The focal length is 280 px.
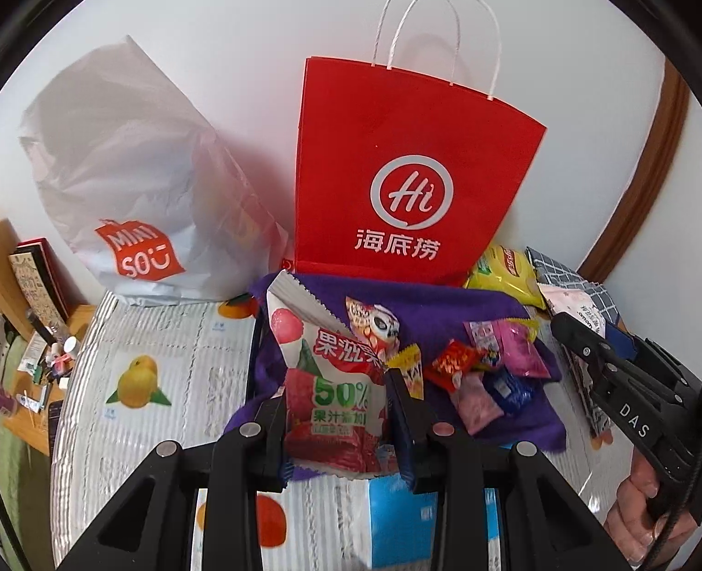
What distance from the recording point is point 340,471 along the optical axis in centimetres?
7.0

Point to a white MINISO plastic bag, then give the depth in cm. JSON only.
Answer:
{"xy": [130, 192], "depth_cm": 16.6}

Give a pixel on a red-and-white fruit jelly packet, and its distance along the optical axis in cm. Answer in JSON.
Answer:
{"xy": [332, 390], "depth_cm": 7.8}

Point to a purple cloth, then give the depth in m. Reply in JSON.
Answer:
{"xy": [442, 307], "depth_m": 0.363}

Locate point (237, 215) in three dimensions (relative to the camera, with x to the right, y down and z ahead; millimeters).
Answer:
(-115, -73, 267)

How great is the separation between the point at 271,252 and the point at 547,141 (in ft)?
1.513

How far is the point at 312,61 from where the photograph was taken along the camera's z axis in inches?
6.54

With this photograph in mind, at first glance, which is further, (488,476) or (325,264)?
(325,264)

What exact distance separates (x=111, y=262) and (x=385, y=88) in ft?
1.070

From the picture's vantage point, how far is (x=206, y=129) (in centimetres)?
21.0

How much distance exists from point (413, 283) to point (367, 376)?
27.6cm

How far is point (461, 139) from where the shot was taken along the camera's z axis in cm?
21.9

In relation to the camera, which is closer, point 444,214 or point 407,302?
point 444,214

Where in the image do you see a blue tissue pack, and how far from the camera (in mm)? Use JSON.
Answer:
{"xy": [396, 523], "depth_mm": 146}

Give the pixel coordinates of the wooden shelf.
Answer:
(13, 308)

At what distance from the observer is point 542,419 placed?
0.241m

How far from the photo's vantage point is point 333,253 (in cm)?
31.9

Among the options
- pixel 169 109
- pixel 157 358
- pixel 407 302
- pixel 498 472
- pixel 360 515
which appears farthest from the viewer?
pixel 407 302

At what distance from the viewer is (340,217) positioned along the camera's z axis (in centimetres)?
28.5

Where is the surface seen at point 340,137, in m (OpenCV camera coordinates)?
(-0.008, -0.128, 0.220)

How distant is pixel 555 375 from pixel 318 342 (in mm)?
347

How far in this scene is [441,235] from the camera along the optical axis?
0.983 ft
